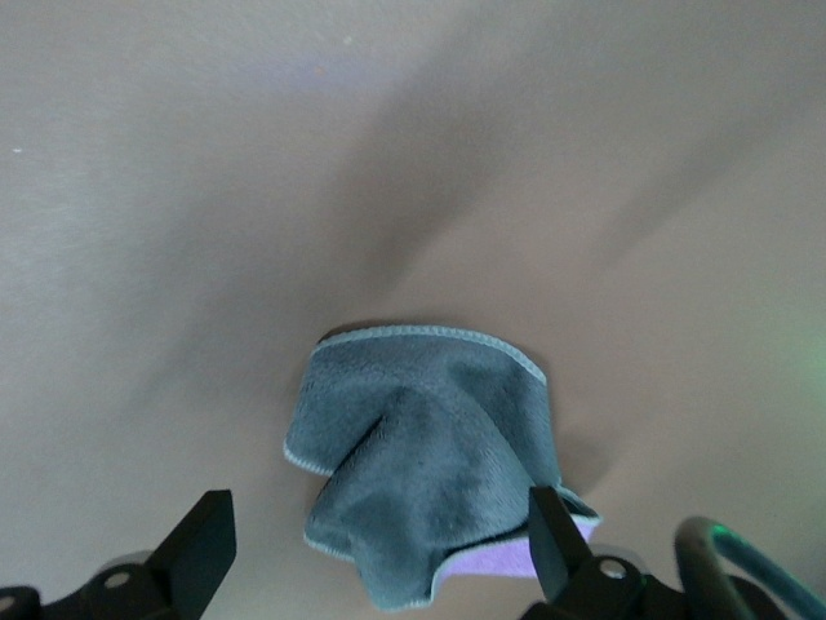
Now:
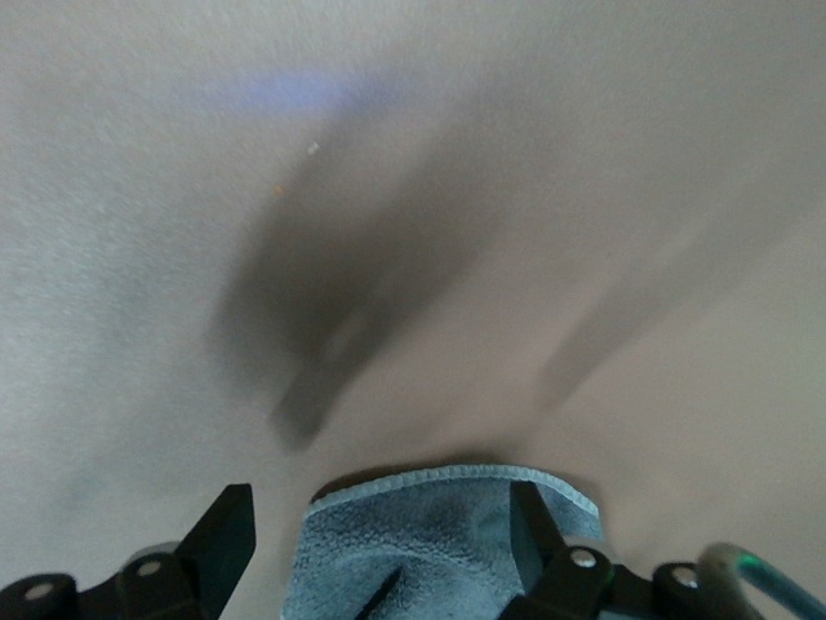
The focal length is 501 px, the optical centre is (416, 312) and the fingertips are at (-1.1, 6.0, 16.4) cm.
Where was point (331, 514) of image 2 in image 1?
[333, 349]
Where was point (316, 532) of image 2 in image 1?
[321, 362]
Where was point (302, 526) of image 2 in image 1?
[310, 359]
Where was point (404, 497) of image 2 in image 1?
[392, 342]
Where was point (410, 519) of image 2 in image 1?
[395, 355]
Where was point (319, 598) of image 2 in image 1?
[318, 424]
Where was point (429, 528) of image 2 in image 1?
[410, 362]
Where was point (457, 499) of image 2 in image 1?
[433, 346]
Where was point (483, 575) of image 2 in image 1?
[450, 403]
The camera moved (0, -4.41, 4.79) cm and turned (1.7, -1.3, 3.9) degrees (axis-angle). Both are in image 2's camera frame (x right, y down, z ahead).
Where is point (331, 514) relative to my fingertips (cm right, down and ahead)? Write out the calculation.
Same point in image 1: (333, 349)
Lens distortion: small
Corrected for the turn = (333, 349) rotated by (-1.7, 1.3, -3.9) degrees = (348, 369)
Parallax in y = 369 - 514 = -145 px
Pixels from centre = 369 - 312 = 57 px
Depth = (focal length * move down - pixels from centre * move ahead) / parallax = (501 * (-4.41) - 57 * 4.79) / (-145) = (-2209.41 - 273.03) / (-145) = -2482.44 / (-145) = 17.1 cm
Right of the camera = (x - centre x) * depth / focal length = (331 - 416) * 17.1 / 501 = -2.9 cm
Down from the camera = (y - centre y) * depth / focal length = (514 - 312) * 17.1 / 501 = 6.9 cm
Offset = (right, down, depth) - fingertips = (-2.9, 6.9, 17.1) - (-1.1, 6.0, 16.4) = (-1.8, 0.9, 0.7) cm
Would closing now pinch that exact spot? maybe
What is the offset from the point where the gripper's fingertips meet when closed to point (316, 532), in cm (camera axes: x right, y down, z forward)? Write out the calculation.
Same point in image 1: (321, 362)
Lens distortion: small
Corrected for the turn = (321, 362) rotated by (-1.7, 1.3, -3.9) degrees = (337, 383)
Parallax in y = 383 - 532 = -149 px
Pixels from centre = 383 - 312 = 71 px
Depth = (focal length * move down - pixels from centre * move ahead) / parallax = (501 * (-4.41) - 71 * 4.79) / (-149) = (-2209.41 - 340.09) / (-149) = -2549.5 / (-149) = 17.1 cm
Right of the camera = (x - centre x) * depth / focal length = (316 - 416) * 17.1 / 501 = -3.4 cm
Down from the camera = (y - centre y) * depth / focal length = (532 - 312) * 17.1 / 501 = 7.5 cm
Offset = (right, down, depth) - fingertips = (-3.4, 7.5, 17.1) - (-1.1, 6.0, 16.4) = (-2.3, 1.5, 0.7) cm
Would closing now pinch that exact spot? maybe
